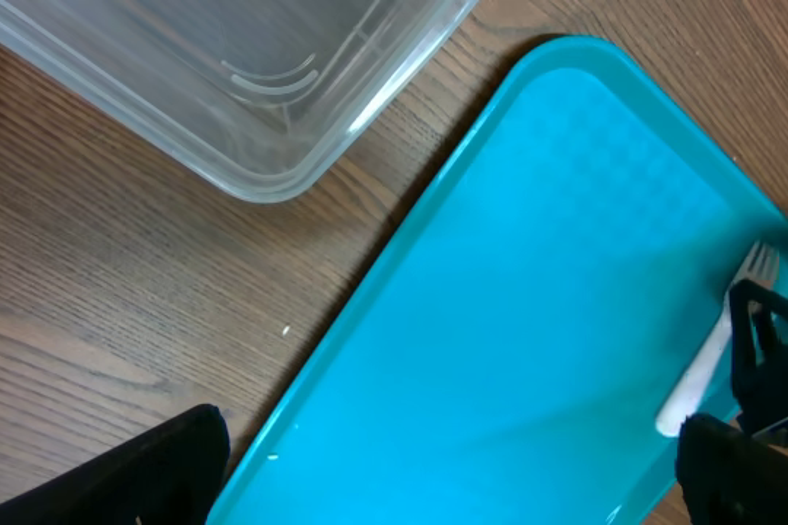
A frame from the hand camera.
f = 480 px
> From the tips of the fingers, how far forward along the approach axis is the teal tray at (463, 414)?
6.8in
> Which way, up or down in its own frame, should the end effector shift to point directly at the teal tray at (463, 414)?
down
